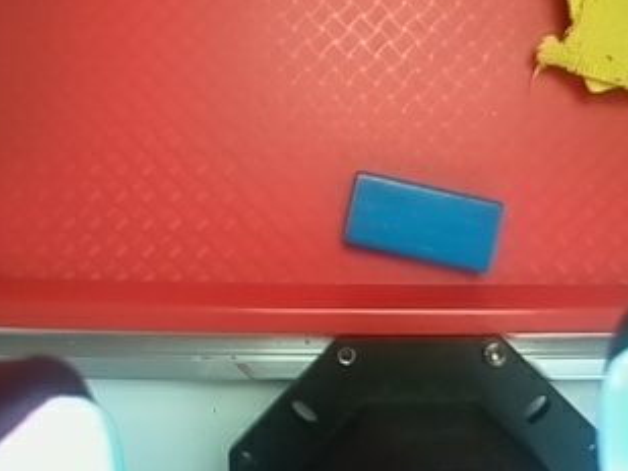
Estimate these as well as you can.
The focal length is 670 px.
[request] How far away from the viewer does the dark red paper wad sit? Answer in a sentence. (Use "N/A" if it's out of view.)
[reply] N/A
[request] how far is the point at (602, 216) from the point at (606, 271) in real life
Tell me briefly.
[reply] About 0.024 meters, straight-line.
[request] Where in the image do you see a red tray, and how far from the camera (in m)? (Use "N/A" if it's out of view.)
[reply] (157, 72), 0.287 meters
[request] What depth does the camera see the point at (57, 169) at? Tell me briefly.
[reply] Roughly 0.290 meters.
